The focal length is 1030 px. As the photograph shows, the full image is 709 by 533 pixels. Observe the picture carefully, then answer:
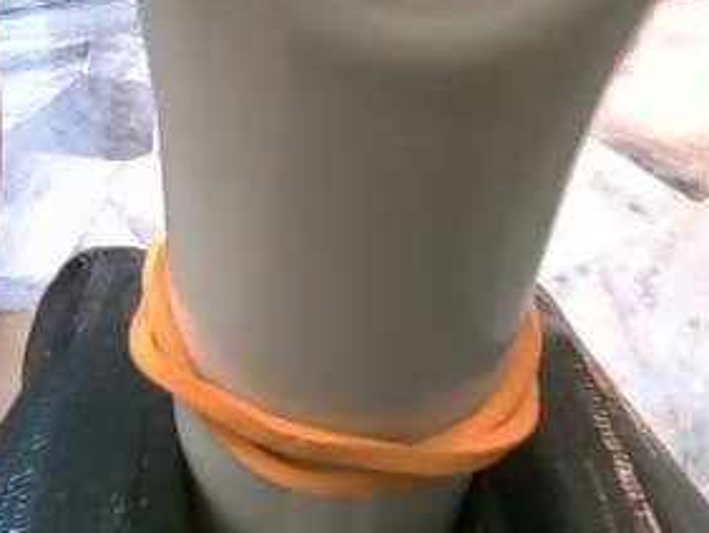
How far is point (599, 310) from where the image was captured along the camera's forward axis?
4.180 ft

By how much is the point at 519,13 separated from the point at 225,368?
3.4 centimetres

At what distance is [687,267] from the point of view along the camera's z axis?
4.397 ft

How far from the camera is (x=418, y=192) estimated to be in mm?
79

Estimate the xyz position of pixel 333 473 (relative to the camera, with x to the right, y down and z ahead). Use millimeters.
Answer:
(-1, 13, 64)

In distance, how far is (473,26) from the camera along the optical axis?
74 millimetres

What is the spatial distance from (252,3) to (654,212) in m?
1.42

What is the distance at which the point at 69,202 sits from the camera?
4.642 feet

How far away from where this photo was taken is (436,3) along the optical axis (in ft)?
0.24

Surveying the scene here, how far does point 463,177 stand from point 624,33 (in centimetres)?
1.6

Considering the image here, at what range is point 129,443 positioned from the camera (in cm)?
6.7

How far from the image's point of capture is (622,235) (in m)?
1.39

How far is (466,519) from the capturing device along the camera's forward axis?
73 mm

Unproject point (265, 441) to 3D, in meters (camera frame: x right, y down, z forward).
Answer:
(-0.005, 0.010, 0.062)

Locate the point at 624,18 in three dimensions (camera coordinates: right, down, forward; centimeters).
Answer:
(2.0, -1.9, 8.0)
